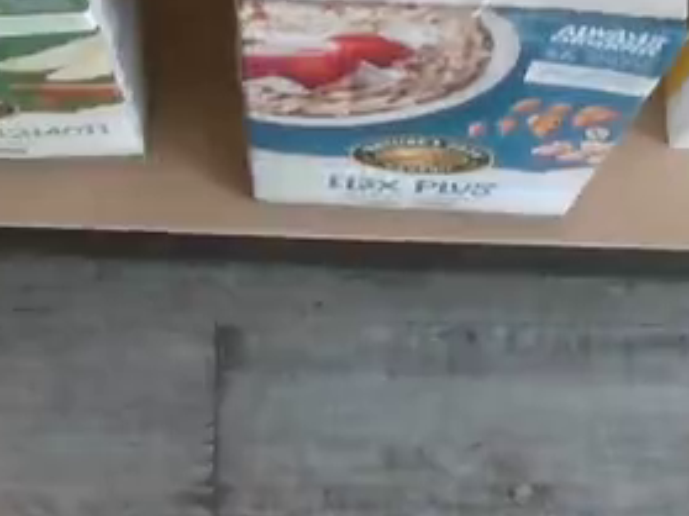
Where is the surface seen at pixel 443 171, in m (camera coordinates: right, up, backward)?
(0.035, 0.031, -0.540)

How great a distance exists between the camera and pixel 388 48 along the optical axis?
0.438 m

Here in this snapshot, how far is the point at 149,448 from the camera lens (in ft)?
2.177

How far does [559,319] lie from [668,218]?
0.284 feet

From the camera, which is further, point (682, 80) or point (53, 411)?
point (53, 411)

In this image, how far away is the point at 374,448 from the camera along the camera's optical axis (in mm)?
666

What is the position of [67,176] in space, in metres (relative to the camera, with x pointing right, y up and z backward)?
(-0.113, 0.033, -0.601)

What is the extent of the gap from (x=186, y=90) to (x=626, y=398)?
0.783ft

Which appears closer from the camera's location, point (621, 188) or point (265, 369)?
point (621, 188)

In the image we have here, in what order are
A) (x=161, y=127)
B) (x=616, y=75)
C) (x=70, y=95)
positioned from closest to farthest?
1. (x=616, y=75)
2. (x=70, y=95)
3. (x=161, y=127)

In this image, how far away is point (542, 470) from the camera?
0.665m

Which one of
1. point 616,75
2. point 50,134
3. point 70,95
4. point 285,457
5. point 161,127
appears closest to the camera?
point 616,75

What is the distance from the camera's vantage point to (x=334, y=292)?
0.677m

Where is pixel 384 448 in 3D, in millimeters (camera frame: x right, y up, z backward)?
(17, -85, -666)

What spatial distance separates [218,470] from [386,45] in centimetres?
28.4

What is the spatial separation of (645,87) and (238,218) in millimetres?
204

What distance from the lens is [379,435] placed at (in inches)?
26.24

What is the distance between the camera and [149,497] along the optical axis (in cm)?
66.0

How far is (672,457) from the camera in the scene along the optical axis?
26.30 inches

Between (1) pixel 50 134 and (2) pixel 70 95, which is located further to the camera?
(1) pixel 50 134

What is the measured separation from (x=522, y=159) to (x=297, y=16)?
0.139 metres

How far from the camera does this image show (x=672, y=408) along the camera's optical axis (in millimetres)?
672

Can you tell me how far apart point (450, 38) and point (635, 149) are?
0.202 metres
